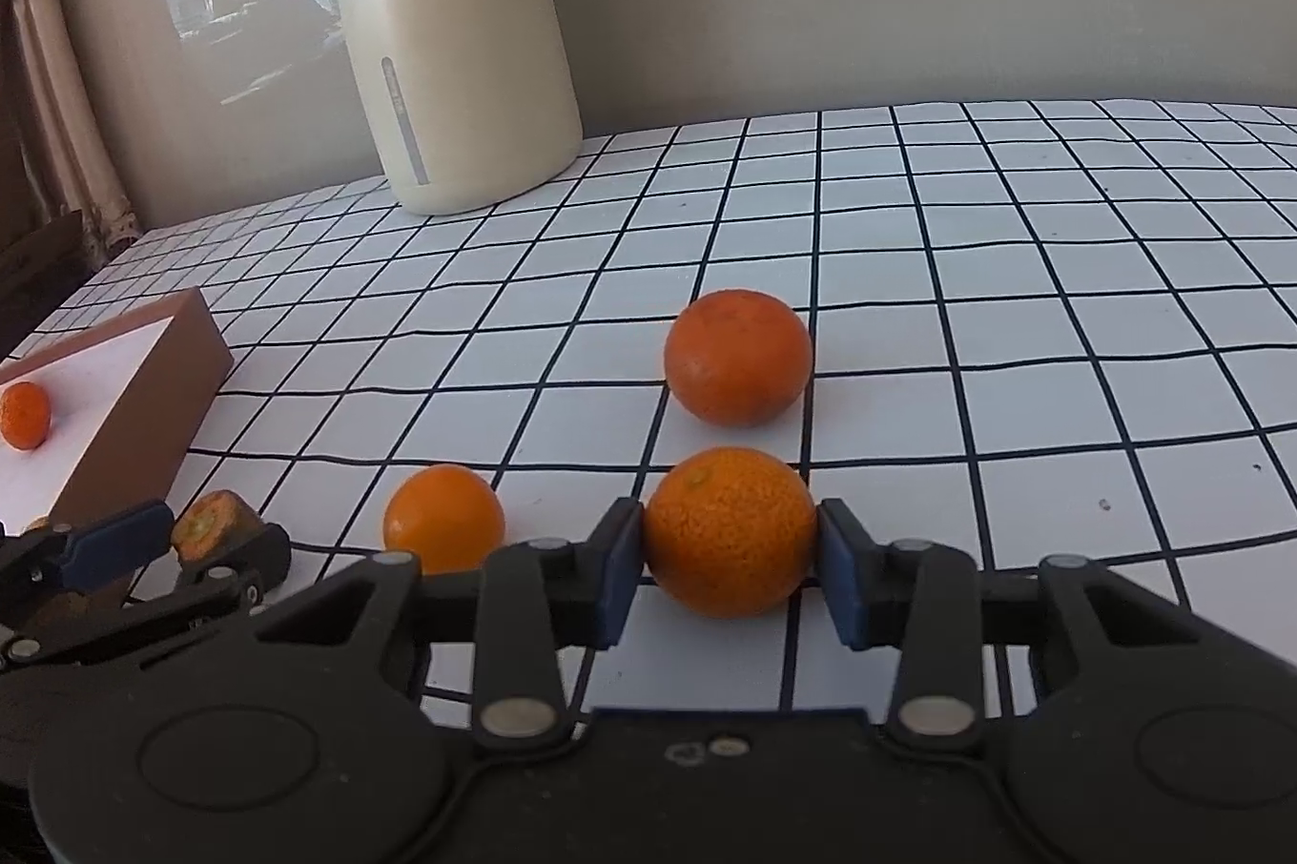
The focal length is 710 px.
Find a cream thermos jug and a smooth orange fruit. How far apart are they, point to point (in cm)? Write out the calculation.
Cream thermos jug: at (448, 19), depth ≈ 33.9 cm
Smooth orange fruit: at (729, 523), depth ≈ 12.6 cm
Offset in the image plane ≈ 26.1 cm
Depth offset = 33.9 - 12.6 = 21.3 cm
Distance = √(offset in the image plane² + depth offset²) = √(26.1² + 21.3²) = 33.7 cm
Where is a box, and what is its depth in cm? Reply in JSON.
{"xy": [130, 384], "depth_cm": 21.0}
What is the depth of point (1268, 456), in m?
0.16
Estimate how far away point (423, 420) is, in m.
0.24
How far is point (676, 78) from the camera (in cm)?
47.6
